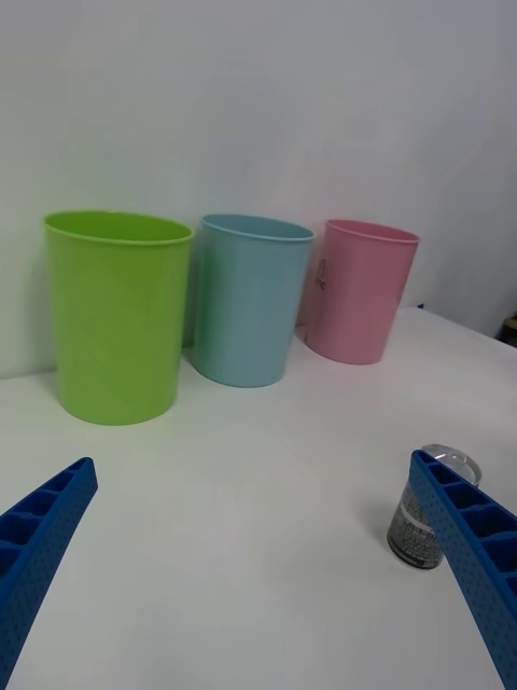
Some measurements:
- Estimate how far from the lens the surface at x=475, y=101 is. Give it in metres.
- 0.848 metres
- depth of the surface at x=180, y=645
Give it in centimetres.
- 28.8 centimetres
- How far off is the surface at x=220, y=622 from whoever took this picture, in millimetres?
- 305 millimetres
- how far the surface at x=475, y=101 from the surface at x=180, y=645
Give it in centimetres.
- 102.5 centimetres
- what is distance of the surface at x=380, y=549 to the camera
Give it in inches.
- 15.1 inches
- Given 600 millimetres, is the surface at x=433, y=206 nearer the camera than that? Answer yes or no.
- no
